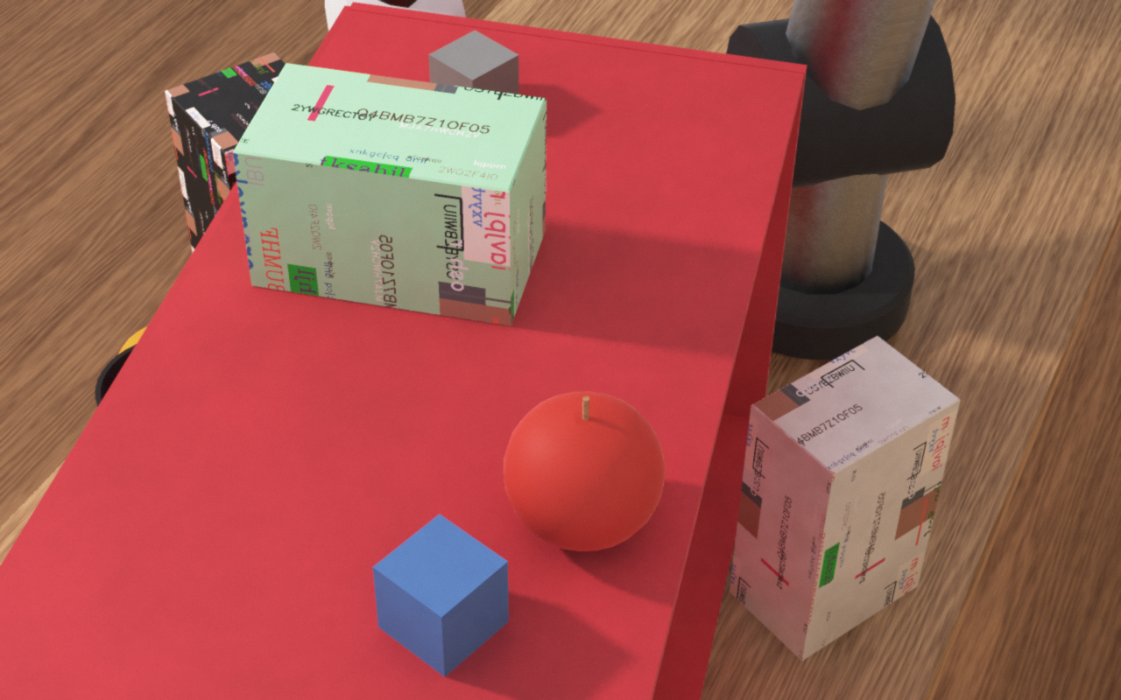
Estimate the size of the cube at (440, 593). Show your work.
True size ≈ 5.0 cm
Opposite edges: (391, 636), (491, 550)
Apparent size = √((491 - 391)² + (636 - 550)²) = 132 px
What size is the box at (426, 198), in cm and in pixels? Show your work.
True size ≈ 14.1 cm
Opposite edges: (235, 172), (544, 214)
Apparent size = √((544 - 235)² + (214 - 172)²) = 312 px
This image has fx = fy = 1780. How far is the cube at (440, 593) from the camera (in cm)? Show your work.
Distance from the camera = focal length · true size / apparent size = 1780 · 5.0 / 132 = 67.4 cm
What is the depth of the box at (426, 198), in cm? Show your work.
Distance from the camera = focal length · true size / apparent size = 1780 · 14.1 / 312 = 80.4 cm
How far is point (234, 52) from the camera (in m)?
2.841
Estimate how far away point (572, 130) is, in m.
0.892
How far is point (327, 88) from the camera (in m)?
0.785
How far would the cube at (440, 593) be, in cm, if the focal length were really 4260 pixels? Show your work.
Distance from the camera = focal length · true size / apparent size = 4260 · 5.0 / 132 = 161.4 cm
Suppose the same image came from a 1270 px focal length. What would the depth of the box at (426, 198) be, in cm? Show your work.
Distance from the camera = focal length · true size / apparent size = 1270 · 14.1 / 312 = 57.4 cm
